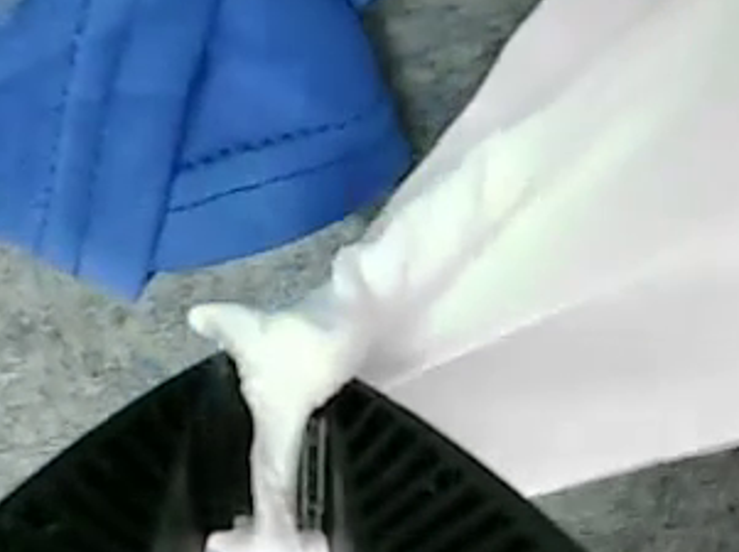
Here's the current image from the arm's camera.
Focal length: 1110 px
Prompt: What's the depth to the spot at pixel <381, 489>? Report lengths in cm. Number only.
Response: 11.1

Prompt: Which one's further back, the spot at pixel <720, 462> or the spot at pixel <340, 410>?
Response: spot at pixel <720, 462>

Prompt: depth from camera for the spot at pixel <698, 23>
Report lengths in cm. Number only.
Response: 15.0

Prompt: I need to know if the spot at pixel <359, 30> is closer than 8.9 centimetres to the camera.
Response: nope

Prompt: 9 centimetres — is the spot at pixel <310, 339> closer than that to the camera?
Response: nope

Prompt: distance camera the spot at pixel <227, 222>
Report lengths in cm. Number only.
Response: 15.6

